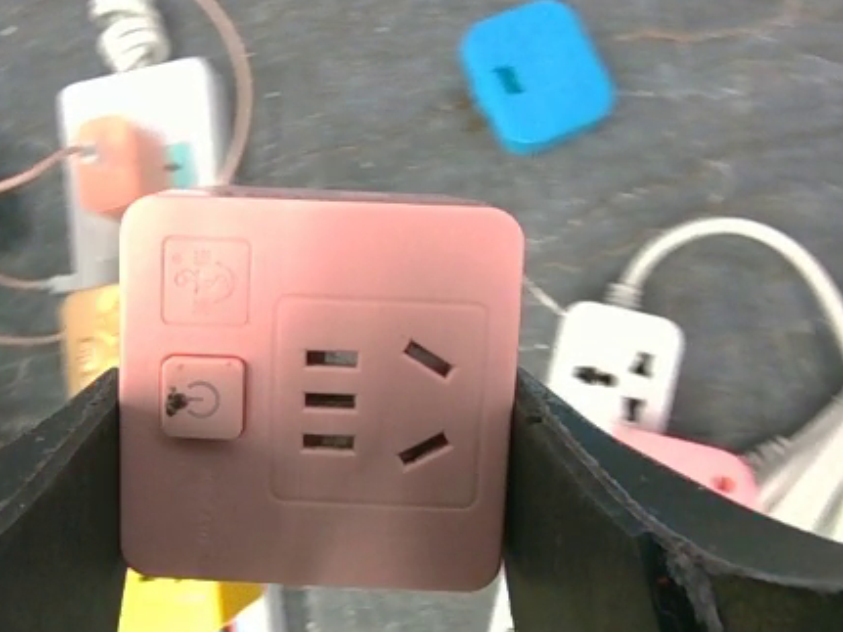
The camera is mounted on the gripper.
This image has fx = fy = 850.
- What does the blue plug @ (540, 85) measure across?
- Approx. 0.059 metres.
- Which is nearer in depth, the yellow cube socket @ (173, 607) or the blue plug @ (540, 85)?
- The yellow cube socket.
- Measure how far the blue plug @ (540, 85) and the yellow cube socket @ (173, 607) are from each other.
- Approx. 0.272 metres.
